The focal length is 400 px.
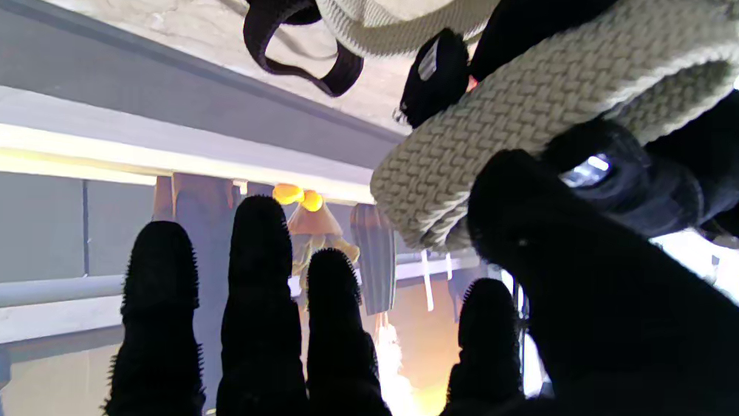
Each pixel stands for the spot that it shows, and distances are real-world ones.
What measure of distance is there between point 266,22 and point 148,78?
0.657ft

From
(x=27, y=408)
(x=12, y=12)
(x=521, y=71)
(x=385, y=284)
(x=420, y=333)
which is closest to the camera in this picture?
(x=521, y=71)

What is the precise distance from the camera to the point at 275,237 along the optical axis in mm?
92

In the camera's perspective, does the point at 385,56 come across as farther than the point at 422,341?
No

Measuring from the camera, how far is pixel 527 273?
0.073 m

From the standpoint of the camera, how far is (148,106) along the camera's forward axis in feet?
1.316

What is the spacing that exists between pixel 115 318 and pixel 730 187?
421 mm

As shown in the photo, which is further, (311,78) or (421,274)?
(421,274)

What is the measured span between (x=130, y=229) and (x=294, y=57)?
25.1 cm

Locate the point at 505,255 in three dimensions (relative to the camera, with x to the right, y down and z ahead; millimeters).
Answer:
(26, 9, 79)

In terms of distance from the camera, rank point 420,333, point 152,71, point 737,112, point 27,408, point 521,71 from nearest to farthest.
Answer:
point 521,71 → point 737,112 → point 27,408 → point 152,71 → point 420,333

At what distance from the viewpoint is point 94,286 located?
1.078 feet

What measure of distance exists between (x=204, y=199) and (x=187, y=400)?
0.377 metres

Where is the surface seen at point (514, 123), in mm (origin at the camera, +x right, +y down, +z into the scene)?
(46, -27, 136)

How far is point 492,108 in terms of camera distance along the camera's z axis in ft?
0.458

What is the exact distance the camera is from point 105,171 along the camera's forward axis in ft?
1.159

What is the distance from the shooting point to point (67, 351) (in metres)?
0.305

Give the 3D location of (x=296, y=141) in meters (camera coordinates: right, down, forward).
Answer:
(-0.105, -0.094, 0.572)

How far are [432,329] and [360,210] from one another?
0.327m

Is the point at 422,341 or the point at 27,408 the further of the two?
the point at 422,341

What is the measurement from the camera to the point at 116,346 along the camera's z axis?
1.097 feet

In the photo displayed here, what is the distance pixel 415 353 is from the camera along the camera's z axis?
0.777 metres
